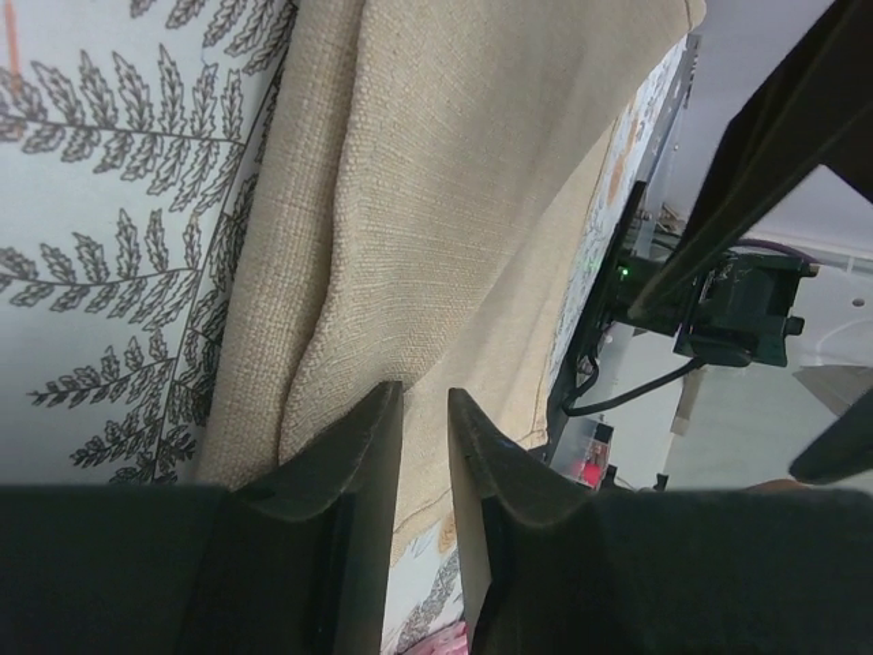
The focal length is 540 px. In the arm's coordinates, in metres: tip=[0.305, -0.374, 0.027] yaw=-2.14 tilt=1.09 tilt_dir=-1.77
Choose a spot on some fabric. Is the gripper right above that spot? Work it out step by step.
Fabric: pixel (431, 164)
Where the gripper would land: (398, 389)
Gap right in the picture ~ 0.017 m
Gap up in the picture ~ 0.059 m
Picture right, in the arm's axes = (cos(yaw), sin(yaw)) = (cos(-2.14), sin(-2.14)) = (-0.539, -0.842)
Picture up, in the arm's axes = (-sin(yaw), cos(yaw)) = (0.842, -0.539)
Move = gap right * picture right + gap up * picture up = 0.017 * (-0.539, -0.842) + 0.059 * (0.842, -0.539) = (0.041, -0.046) m
New position = tip + move = (0.305, -0.374) + (0.041, -0.046) = (0.346, -0.420) m
Distance to move = sqrt(0.041**2 + (-0.046)**2) = 0.062 m
Lined up (within 0.02 m)? 0.062 >= 0.02, so no
